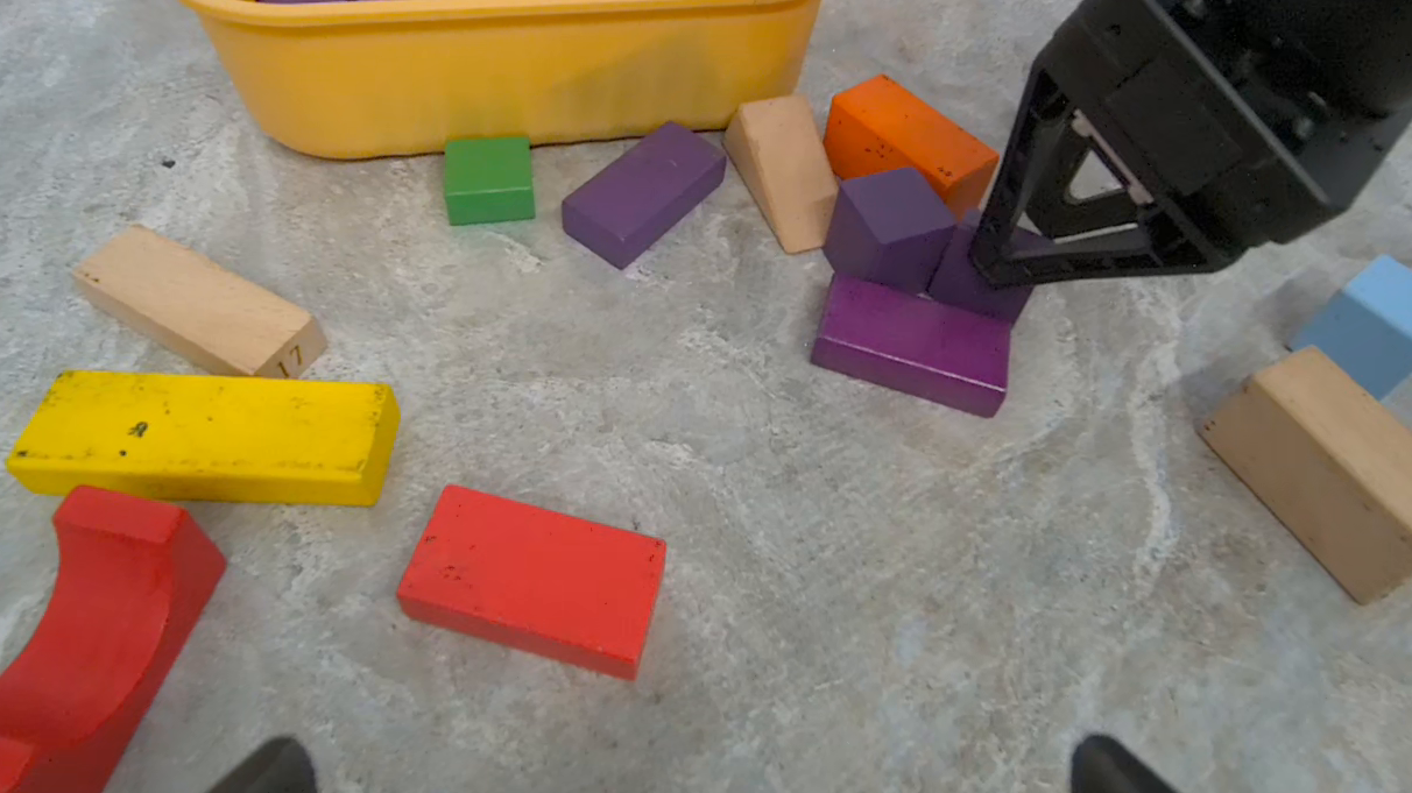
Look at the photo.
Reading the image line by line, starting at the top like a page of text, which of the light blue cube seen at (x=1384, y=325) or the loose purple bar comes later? the light blue cube
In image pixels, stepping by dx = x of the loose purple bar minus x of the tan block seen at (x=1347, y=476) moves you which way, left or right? left
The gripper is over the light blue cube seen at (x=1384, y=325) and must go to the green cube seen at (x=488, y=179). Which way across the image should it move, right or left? left
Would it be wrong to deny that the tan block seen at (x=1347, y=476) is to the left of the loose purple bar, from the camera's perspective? no
